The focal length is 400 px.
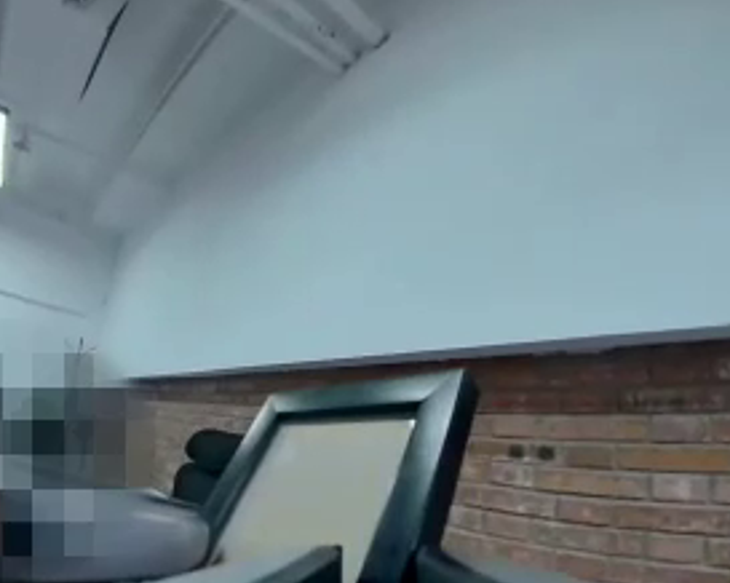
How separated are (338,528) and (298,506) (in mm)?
18

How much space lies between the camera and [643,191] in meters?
0.709

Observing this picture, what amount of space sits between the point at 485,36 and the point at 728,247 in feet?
3.264

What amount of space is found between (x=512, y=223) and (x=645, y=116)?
0.381 m

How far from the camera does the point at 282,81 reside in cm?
228.8

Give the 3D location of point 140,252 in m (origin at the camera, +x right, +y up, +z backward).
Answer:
(-2.046, 0.399, -3.508)

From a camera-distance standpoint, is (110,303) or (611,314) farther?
(110,303)

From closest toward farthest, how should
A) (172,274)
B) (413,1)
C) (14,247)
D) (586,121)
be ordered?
(586,121)
(413,1)
(172,274)
(14,247)

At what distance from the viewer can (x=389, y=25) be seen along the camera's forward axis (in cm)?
165.1

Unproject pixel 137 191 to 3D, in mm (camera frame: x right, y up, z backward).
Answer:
(-2058, 959, -3479)

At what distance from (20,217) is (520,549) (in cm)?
506.6

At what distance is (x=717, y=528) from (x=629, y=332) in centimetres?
40.8

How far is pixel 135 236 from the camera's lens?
12.897ft

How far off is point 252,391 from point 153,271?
1793mm

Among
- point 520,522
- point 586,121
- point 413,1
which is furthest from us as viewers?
point 413,1

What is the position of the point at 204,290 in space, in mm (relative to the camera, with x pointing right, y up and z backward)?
(-840, 21, -2071)

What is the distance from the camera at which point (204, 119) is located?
261.2cm

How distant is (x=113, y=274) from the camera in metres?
4.201

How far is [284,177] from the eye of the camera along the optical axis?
71.04 inches

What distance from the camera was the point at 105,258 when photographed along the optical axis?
164.65 inches

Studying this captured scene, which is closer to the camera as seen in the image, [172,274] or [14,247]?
[172,274]

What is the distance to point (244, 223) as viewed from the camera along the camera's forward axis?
1957mm
